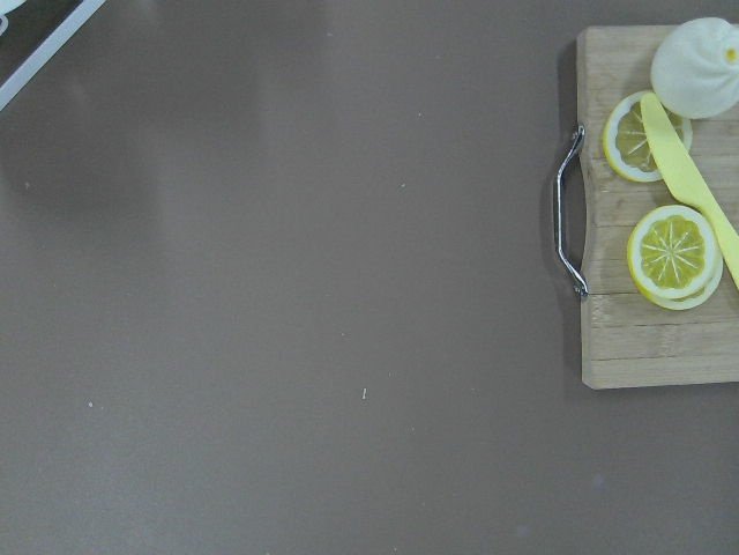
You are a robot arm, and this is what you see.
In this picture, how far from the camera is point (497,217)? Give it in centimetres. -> about 36.9 cm
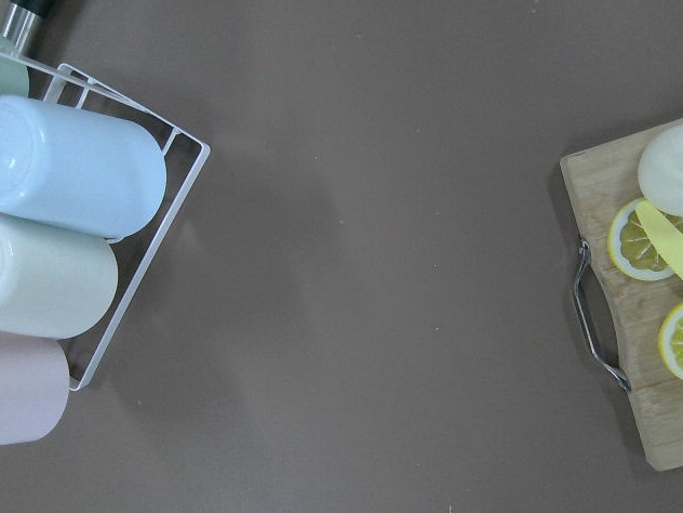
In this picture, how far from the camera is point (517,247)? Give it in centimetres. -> about 37.6 cm
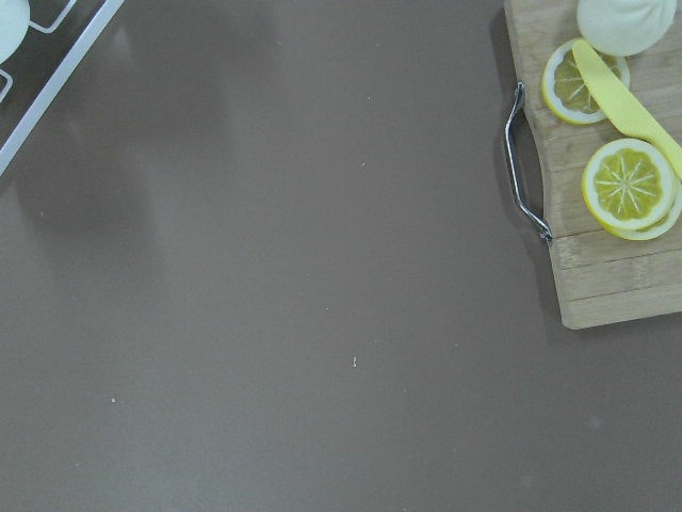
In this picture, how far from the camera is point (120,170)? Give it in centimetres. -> about 38.0 cm
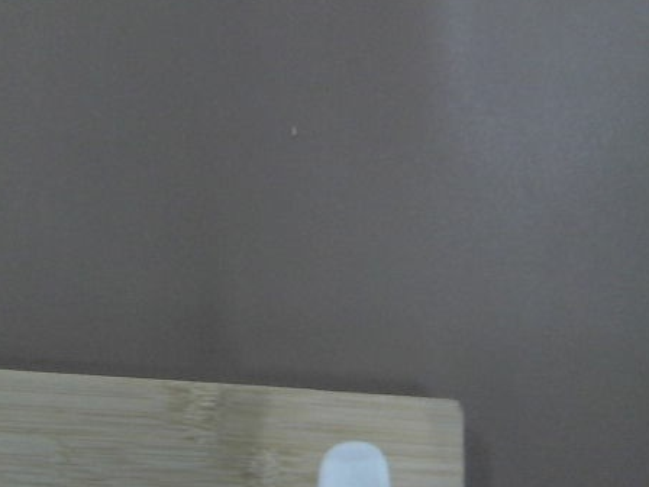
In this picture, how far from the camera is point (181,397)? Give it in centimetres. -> about 21.0 cm
